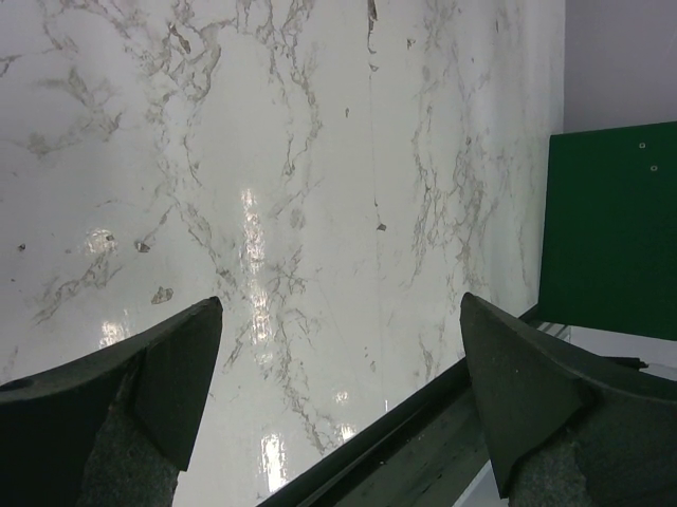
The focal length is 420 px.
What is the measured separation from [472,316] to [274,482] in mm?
191

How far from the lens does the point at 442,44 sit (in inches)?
14.70

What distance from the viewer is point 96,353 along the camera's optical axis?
0.09 metres

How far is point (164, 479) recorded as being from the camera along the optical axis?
0.336ft

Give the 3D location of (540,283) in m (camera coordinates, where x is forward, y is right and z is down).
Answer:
(0.630, 0.298, 0.044)

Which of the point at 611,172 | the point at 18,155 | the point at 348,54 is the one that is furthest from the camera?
the point at 611,172

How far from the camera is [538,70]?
571 mm

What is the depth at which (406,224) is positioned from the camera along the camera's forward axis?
0.35m

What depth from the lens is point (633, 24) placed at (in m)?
0.65

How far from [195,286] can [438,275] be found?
0.25 m

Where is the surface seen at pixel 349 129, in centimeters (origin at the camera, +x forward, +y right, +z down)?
(28.6, 0.3, -8.7)

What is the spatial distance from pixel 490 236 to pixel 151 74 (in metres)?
0.39

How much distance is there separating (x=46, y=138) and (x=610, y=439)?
19.7cm

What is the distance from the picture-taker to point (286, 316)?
25.4cm

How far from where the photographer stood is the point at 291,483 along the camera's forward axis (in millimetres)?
268

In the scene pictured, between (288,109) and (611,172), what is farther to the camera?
(611,172)

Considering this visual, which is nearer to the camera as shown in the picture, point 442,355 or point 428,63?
point 428,63

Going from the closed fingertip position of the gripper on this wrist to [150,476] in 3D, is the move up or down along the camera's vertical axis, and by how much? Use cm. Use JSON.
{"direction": "down", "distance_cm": 3.3}

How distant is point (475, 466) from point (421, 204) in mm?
322

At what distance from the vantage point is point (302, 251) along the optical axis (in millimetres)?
261

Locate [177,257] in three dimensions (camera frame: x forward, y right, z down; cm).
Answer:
(20.0, -8.1, 0.1)

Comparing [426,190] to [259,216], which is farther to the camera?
[426,190]

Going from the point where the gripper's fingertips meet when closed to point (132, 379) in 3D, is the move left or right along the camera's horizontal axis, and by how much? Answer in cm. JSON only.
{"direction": "left", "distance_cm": 4.3}

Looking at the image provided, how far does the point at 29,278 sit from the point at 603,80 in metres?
0.81

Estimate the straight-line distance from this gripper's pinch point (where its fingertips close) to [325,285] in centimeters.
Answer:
13.0

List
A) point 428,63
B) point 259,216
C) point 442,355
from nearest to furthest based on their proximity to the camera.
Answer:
point 259,216, point 428,63, point 442,355

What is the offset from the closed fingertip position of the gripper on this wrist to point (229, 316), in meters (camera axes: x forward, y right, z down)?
(0.075, -0.061, 0.015)
